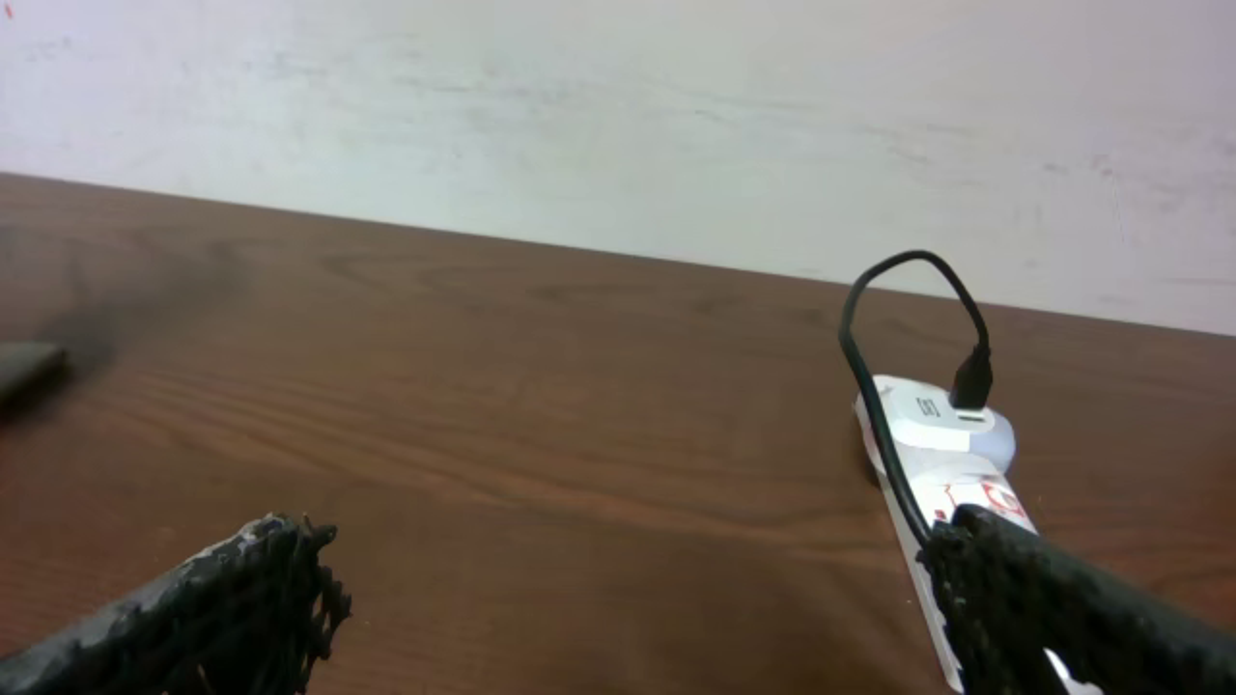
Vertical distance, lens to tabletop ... 242 millimeters
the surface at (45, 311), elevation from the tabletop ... 0 millimeters
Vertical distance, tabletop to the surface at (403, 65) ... 155 millimeters
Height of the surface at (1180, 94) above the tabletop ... 178 millimeters
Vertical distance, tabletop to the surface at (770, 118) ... 134 millimeters
